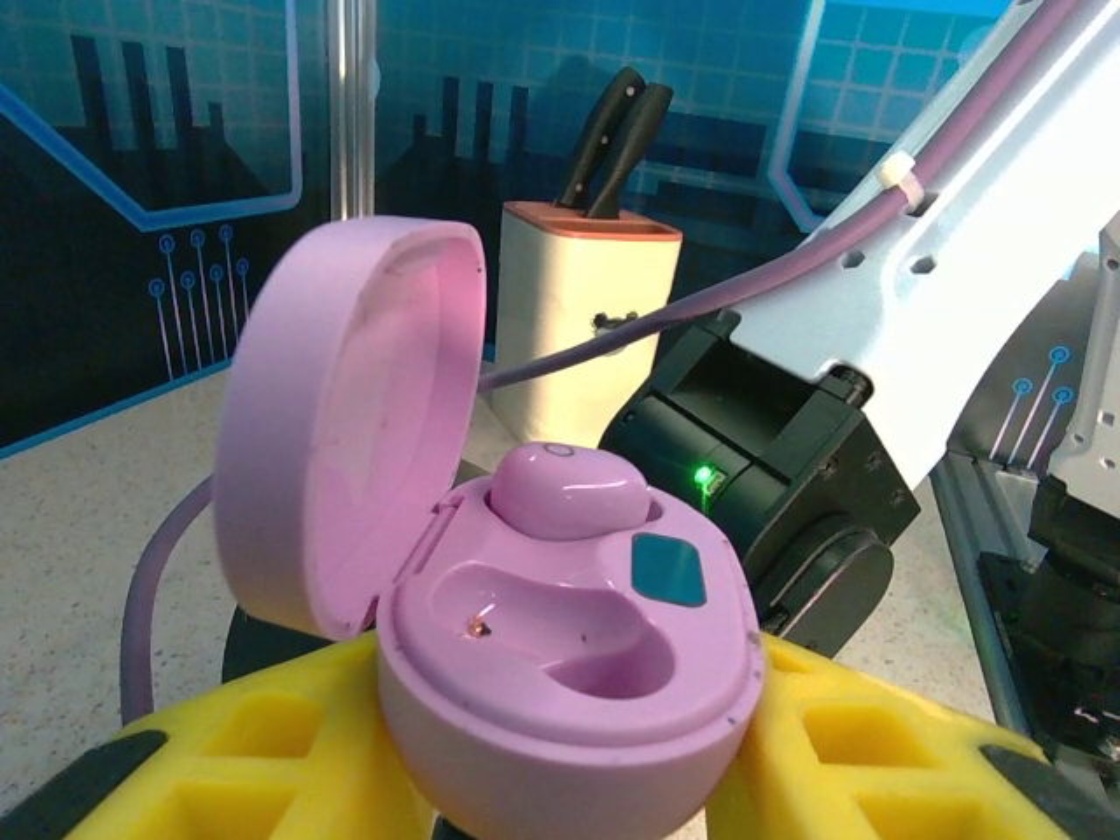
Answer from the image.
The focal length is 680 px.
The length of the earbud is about 20 mm.
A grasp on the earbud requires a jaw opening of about 12 mm.
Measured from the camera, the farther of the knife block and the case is the knife block.
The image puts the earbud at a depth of 82 mm.
